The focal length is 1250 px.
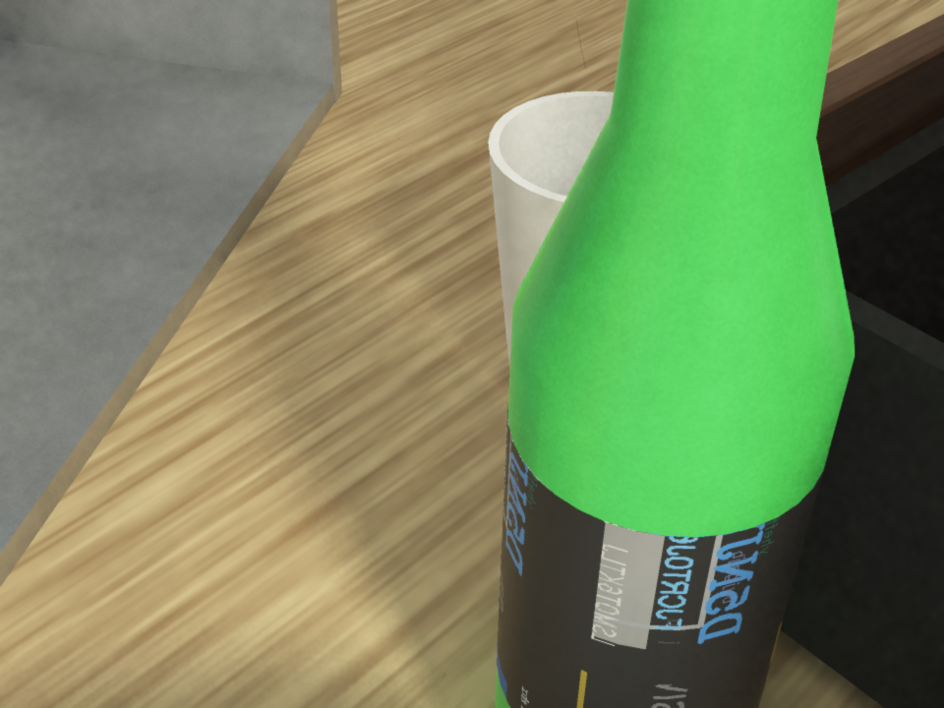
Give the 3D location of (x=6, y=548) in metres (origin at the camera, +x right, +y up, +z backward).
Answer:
(-0.130, -0.054, -0.347)

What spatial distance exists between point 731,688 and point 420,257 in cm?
25.8

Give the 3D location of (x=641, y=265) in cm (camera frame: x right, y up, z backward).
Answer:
(2.6, 1.4, -19.1)

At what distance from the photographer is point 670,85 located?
17.8cm

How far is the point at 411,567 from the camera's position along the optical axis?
35.5 cm

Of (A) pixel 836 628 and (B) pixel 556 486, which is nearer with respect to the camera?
(B) pixel 556 486

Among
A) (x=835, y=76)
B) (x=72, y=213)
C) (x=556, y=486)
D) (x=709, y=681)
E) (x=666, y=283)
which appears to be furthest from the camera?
(x=72, y=213)

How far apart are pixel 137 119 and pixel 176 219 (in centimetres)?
8.2

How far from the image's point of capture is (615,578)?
0.729 feet

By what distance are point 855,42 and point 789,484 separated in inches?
18.31

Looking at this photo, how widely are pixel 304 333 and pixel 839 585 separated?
20.9 cm

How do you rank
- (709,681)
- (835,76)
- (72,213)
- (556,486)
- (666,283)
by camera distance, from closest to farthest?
(666,283) → (556,486) → (709,681) → (835,76) → (72,213)

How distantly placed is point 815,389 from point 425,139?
0.361 m

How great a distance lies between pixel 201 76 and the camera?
22.10 inches

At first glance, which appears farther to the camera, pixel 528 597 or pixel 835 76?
pixel 835 76

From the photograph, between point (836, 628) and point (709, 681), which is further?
point (836, 628)

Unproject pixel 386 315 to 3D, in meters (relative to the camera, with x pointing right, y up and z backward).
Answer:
(-0.030, 0.014, -0.445)

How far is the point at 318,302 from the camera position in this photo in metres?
0.450

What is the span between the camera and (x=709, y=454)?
20.0cm

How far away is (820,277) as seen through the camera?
197mm

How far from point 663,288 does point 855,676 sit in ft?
0.546

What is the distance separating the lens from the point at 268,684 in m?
0.324

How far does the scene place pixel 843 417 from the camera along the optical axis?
0.278 metres
